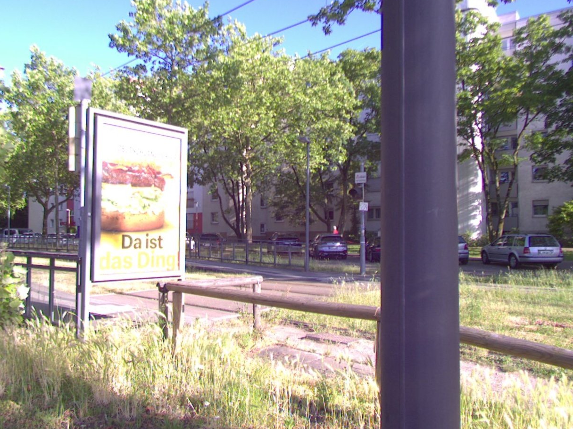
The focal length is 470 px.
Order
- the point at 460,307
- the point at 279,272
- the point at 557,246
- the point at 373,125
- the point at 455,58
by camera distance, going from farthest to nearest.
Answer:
the point at 373,125 → the point at 557,246 → the point at 279,272 → the point at 460,307 → the point at 455,58

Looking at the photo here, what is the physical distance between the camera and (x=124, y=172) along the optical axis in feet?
17.8

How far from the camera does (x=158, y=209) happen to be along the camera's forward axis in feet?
19.2

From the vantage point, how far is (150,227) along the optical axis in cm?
575

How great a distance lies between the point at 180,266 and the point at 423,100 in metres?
4.74

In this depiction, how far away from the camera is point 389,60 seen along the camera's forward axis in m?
2.13

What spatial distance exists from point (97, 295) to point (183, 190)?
5.31 metres

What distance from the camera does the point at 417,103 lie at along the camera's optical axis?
2014 mm

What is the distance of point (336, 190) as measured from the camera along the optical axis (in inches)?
1837

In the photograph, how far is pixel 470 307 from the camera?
8097 mm

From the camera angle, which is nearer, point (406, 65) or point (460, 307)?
point (406, 65)

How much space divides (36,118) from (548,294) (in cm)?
2800

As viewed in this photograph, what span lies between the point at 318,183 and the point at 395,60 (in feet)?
126

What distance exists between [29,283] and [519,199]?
41.5 meters

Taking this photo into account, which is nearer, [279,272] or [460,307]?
[460,307]

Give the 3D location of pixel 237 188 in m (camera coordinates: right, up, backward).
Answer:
(-4.78, 2.42, -45.56)

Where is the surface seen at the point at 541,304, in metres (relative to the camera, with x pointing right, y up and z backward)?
(4.80, -1.67, -9.36)

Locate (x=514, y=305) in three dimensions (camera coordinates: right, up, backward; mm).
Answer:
(4210, -1646, -9115)

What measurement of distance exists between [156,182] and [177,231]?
682 millimetres

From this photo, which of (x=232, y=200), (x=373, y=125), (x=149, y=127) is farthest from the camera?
(x=232, y=200)

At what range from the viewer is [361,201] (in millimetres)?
47807

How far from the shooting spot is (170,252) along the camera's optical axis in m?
6.01

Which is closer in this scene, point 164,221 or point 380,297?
point 164,221
